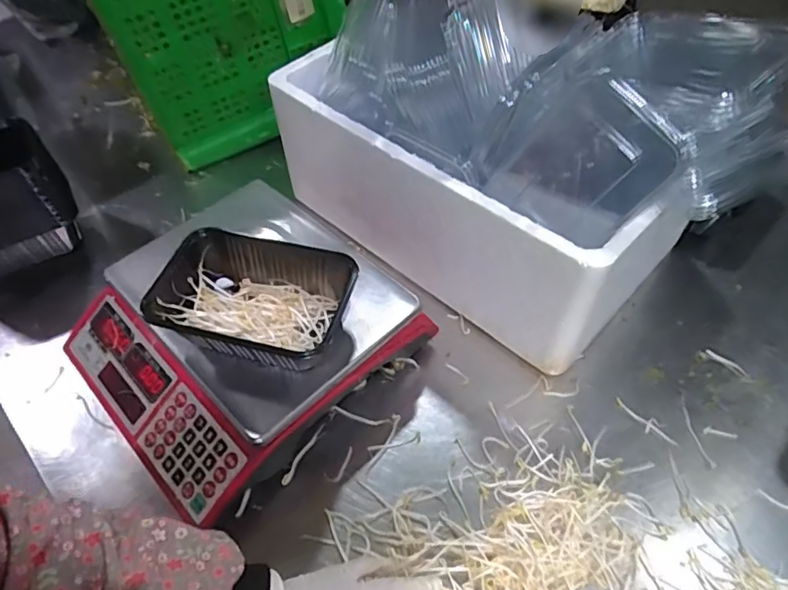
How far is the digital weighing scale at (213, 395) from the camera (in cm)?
61.5
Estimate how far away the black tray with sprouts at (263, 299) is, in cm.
52.7
